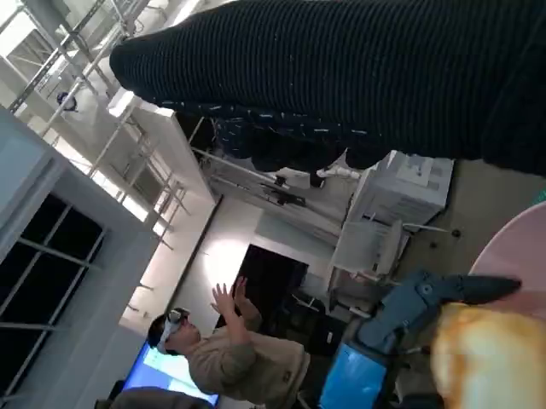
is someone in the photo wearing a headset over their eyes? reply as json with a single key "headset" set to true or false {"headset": true}
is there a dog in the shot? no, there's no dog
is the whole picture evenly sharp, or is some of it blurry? some of it is blurry, especially the golden-brown and white thing in the bottom right corner.
I'd like to know which is nearer the camera: the surface at column 201, row 111 or the point at column 238, row 358. the surface at column 201, row 111
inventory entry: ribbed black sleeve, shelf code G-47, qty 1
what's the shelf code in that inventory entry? G-47
